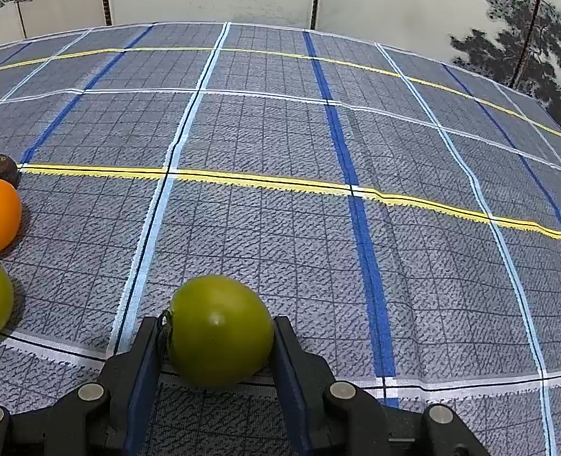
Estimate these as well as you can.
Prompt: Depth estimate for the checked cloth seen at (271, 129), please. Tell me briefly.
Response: 224 mm or so.

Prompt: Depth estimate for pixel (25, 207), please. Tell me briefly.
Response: 150 mm or so.

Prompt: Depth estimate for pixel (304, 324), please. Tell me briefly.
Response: 133 mm or so.

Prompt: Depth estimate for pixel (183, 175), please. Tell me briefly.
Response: 182 mm or so.

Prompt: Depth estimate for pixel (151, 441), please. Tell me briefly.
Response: 93 mm or so.

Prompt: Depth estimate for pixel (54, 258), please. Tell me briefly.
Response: 133 mm or so.

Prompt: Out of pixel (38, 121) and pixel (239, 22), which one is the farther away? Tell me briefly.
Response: Pixel (239, 22), by depth.

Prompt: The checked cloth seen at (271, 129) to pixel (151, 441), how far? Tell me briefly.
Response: roughly 195 mm

